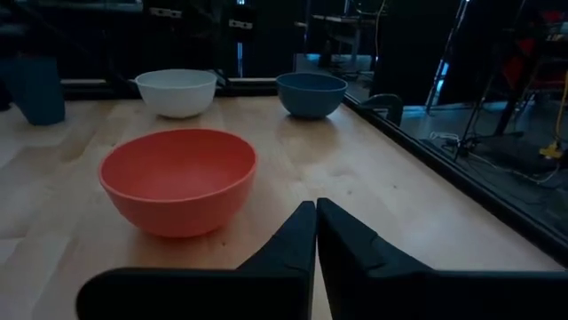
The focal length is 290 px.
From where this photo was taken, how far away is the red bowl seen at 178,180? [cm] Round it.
33 cm

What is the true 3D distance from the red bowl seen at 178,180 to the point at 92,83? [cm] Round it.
52 cm

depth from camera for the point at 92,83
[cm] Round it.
67 cm

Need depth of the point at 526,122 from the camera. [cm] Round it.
289 cm

